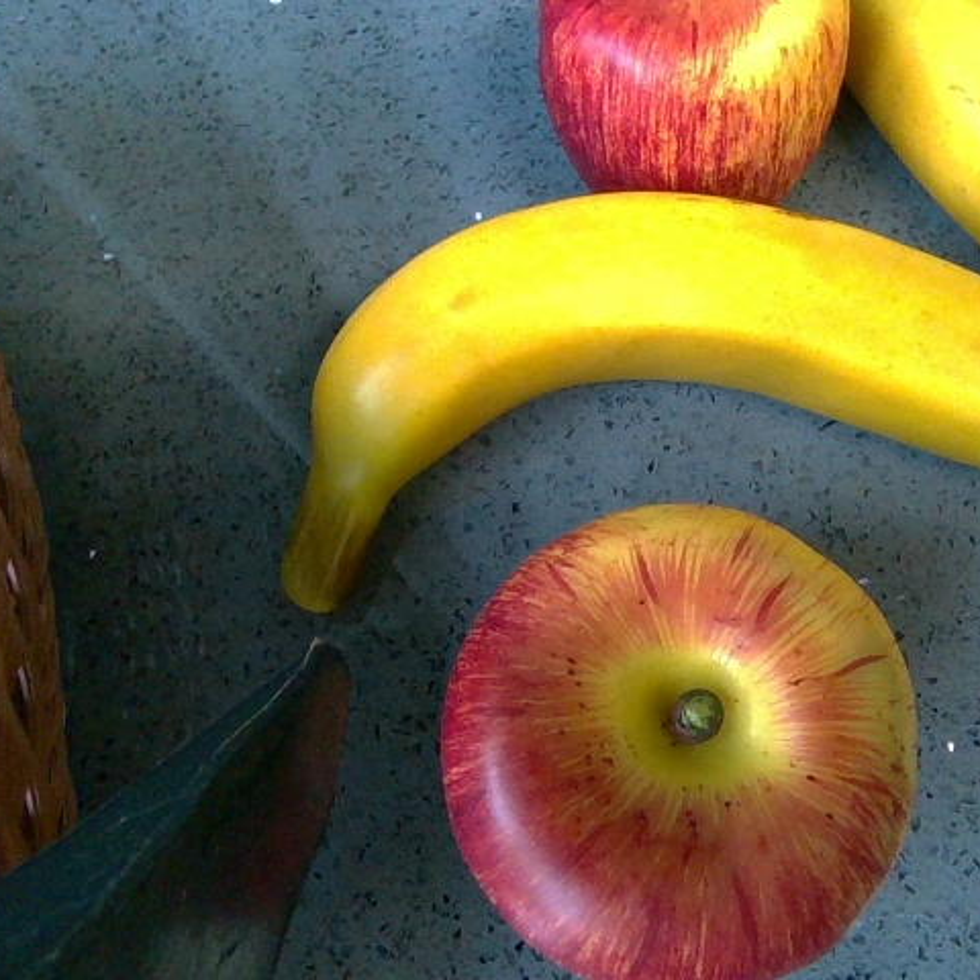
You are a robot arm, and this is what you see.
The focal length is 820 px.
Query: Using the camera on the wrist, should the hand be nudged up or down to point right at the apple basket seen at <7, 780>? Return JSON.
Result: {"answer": "down"}
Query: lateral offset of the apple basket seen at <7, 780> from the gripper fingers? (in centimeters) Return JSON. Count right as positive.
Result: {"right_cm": -9.3}
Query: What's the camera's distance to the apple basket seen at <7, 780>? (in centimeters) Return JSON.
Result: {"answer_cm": 11.6}
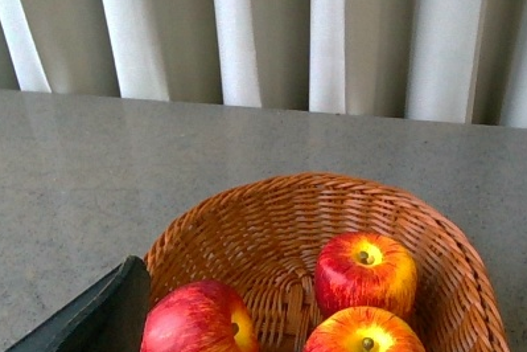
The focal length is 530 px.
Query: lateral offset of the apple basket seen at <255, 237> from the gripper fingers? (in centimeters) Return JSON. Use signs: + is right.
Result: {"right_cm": -5.3}
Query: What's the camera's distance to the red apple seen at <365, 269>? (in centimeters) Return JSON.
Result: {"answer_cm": 33.4}
